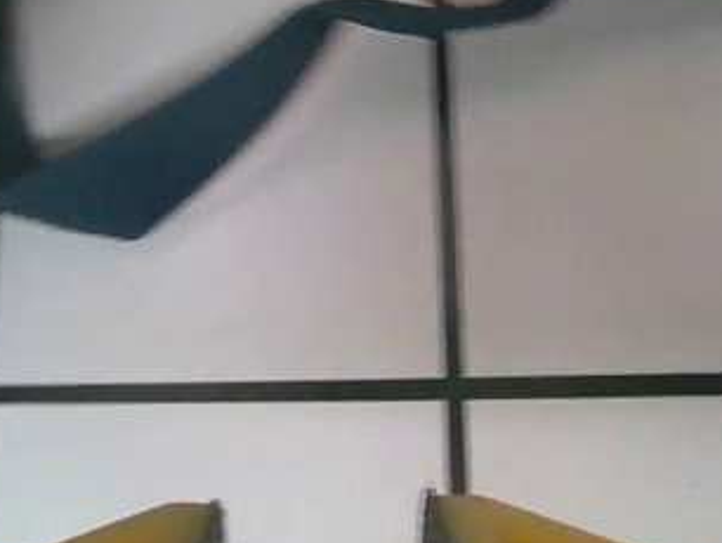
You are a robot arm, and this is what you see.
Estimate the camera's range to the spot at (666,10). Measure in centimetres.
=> 17.6 centimetres, roughly.
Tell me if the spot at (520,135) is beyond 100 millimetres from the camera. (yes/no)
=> yes
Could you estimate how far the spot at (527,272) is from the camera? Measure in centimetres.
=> Roughly 17.3 centimetres.
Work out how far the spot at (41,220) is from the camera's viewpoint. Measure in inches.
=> It's roughly 7.1 inches from the lens.
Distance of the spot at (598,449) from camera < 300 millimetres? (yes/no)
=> yes
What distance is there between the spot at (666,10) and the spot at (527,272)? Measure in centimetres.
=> They're about 5.6 centimetres apart.
